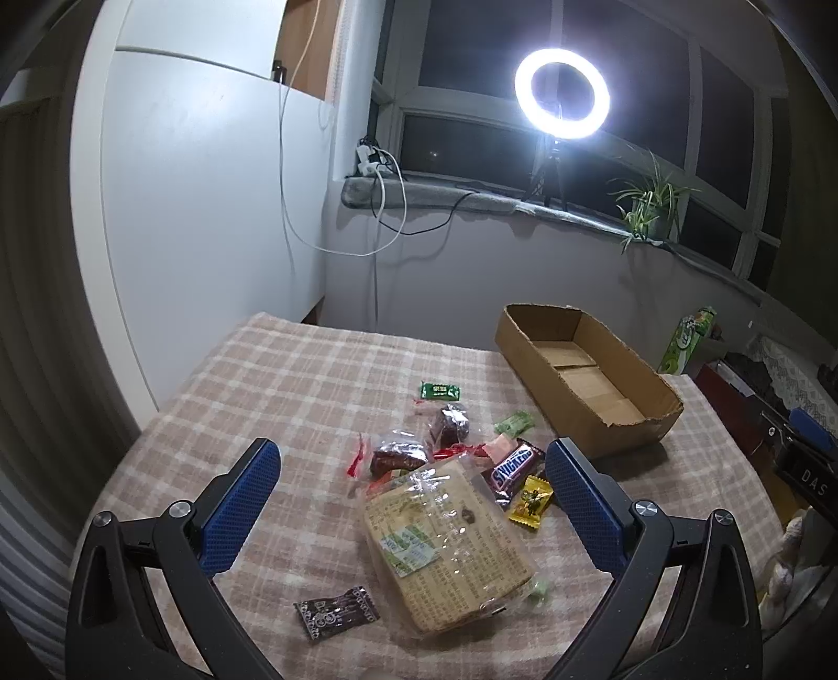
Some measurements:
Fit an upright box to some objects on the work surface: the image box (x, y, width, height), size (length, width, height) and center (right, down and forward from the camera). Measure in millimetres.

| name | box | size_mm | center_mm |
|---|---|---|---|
| packaged flatbread | [363, 454, 172, 181] | [106, 84, 53] | [15, 140, 178] |

